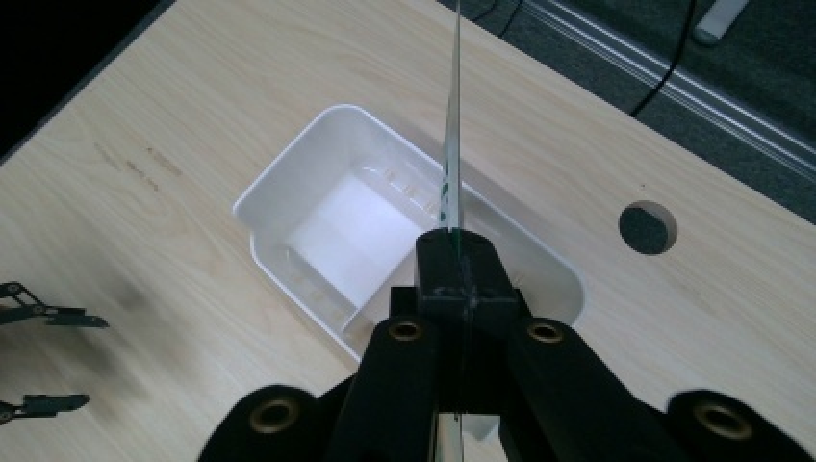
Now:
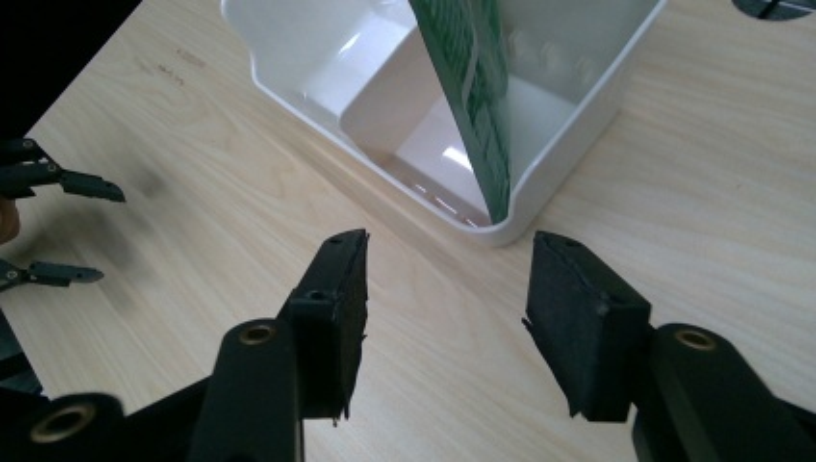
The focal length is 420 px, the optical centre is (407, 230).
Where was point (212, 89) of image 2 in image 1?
[191, 204]
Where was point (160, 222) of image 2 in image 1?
[142, 338]
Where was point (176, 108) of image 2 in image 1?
[151, 217]
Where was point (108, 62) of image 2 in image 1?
[62, 141]
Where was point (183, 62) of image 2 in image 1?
[156, 165]
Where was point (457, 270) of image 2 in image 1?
hidden
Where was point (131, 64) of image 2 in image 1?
[93, 151]
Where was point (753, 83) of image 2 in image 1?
[625, 299]
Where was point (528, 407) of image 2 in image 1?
out of view
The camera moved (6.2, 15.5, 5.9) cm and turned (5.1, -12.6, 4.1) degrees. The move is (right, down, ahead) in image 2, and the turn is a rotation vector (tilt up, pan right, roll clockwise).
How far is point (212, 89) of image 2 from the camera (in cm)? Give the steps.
Match in image 1: (191, 204)
Lens distortion: small
Without the rotation = (191, 204) rotated by (-5.1, 12.6, -4.1) degrees = (298, 253)
Shift in y = 253 − 89 = 164 px
Pixels from centre = 253 − 230 = 23 px
Depth = (focal length × move down − pixels from centre × move ahead) / shift = (420 × 15.5 − 23 × 5.9) / 164 = (6510 − 135.7) / 164 = 6374.3 / 164 = 38.9 cm
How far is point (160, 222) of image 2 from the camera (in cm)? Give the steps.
Match in image 1: (142, 338)
Lens distortion: small
Without the rotation = (142, 338) rotated by (-5.1, 12.6, -4.1) degrees = (261, 380)
Shift in y = 380 − 222 = 158 px
Pixels from centre = 380 − 230 = 150 px
Depth = (focal length × move down − pixels from centre × move ahead) / shift = (420 × 15.5 − 150 × 5.9) / 158 = (6510 − 885) / 158 = 5625 / 158 = 35.6 cm
